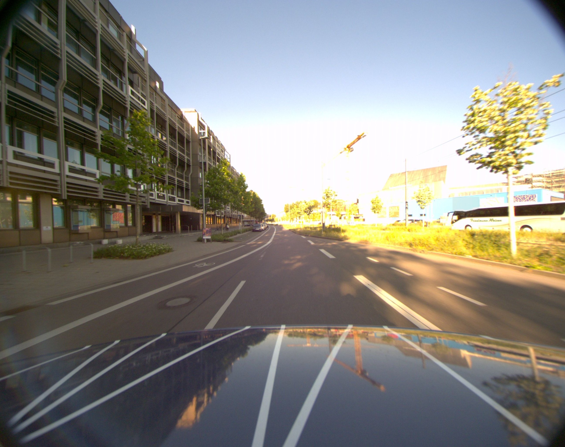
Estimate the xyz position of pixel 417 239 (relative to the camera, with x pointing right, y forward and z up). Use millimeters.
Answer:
(6328, 9402, -664)

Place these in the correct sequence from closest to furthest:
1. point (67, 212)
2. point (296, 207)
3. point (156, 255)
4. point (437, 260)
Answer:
point (437, 260), point (156, 255), point (67, 212), point (296, 207)

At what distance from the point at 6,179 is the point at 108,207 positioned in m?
8.55

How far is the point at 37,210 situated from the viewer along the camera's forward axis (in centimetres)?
1174

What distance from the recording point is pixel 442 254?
8.28 metres

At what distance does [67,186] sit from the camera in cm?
1247

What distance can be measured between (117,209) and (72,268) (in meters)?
14.5

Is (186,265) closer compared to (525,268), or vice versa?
(525,268)

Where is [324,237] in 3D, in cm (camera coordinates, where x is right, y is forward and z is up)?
(402, 1941, -115)

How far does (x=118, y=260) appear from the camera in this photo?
968 cm

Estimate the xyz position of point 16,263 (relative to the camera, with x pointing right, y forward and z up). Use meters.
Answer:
(-11.71, 8.70, -1.64)

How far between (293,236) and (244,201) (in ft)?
43.6

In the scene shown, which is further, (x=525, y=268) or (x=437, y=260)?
(x=437, y=260)

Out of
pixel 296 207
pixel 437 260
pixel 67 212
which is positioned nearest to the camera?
pixel 437 260

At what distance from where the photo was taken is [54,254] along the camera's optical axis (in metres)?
10.9

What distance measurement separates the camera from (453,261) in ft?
24.4

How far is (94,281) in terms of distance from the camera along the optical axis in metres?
6.39

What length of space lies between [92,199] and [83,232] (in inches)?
107

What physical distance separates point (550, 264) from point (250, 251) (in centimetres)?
1193

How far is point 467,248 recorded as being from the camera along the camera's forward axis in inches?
337

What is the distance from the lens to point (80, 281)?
6.38 meters

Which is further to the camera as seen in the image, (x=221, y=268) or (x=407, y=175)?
(x=407, y=175)

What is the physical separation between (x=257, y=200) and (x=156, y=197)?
22.5m
